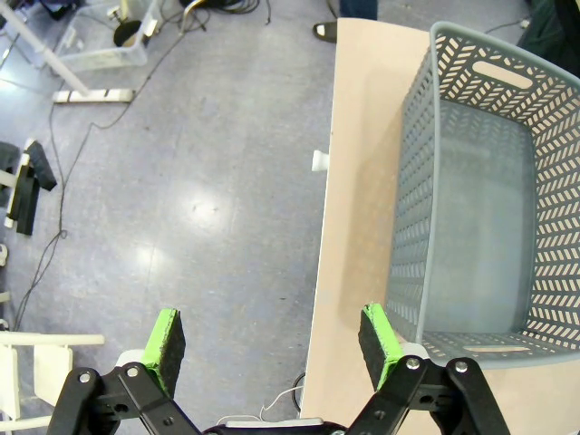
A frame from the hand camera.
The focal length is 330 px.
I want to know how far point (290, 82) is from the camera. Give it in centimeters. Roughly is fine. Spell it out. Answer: One hundred twenty-six centimetres.
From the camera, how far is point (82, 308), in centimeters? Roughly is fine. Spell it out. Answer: One hundred thirteen centimetres.
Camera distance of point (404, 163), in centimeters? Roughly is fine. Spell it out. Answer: Thirty-three centimetres.
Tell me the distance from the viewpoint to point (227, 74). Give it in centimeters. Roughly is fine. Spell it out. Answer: One hundred twenty-seven centimetres.
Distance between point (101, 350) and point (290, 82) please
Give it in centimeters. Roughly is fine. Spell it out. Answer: One hundred thirty-four centimetres.
